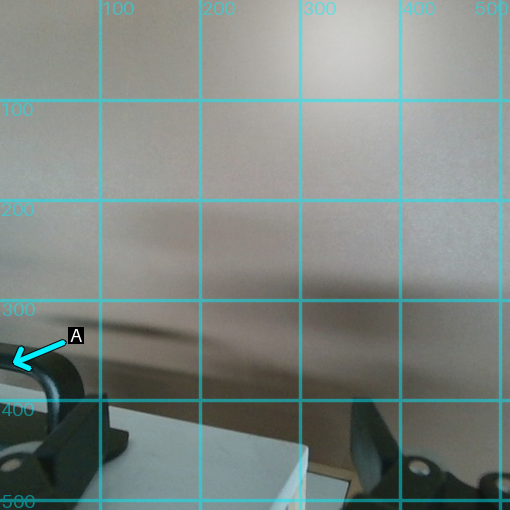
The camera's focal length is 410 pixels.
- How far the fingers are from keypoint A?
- About 9.1 cm straight-line.
